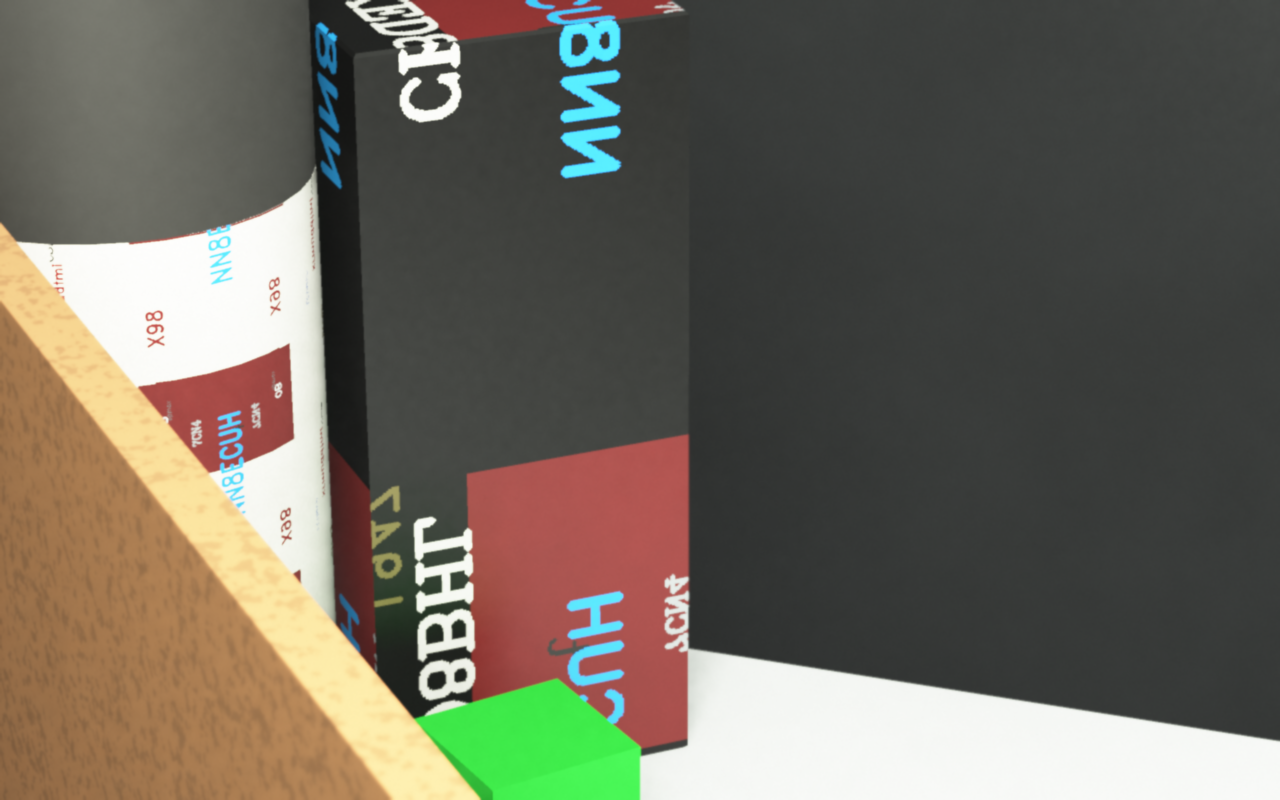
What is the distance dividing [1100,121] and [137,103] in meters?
0.452

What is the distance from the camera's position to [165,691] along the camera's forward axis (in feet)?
1.504

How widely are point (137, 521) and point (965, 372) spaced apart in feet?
2.269

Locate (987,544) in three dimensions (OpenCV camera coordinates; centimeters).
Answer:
(11.4, 4.7, 114.8)

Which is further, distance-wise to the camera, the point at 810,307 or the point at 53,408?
the point at 810,307

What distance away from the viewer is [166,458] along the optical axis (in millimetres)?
457

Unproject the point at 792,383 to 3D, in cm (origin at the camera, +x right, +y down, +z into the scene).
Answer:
(5.0, -0.5, 114.8)

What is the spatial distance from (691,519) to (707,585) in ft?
0.081

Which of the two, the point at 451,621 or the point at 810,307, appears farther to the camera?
the point at 810,307

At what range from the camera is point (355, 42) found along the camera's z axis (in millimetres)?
739

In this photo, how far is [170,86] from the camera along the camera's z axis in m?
0.698

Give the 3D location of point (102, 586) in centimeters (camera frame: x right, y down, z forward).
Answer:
(-7.3, 2.5, 48.0)

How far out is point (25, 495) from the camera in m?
0.514

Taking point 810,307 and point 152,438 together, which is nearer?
point 152,438

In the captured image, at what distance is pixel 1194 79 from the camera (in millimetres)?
1064

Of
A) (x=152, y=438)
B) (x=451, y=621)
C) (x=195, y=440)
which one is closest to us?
(x=152, y=438)

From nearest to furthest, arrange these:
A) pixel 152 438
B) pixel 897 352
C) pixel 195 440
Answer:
pixel 152 438
pixel 195 440
pixel 897 352

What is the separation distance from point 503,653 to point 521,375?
6.8 centimetres

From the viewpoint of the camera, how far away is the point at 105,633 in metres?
0.483

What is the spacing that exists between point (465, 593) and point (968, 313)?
36.4 centimetres

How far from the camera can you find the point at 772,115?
111.4cm

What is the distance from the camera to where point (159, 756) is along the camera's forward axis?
46.7 cm

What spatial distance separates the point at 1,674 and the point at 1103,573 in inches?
25.10
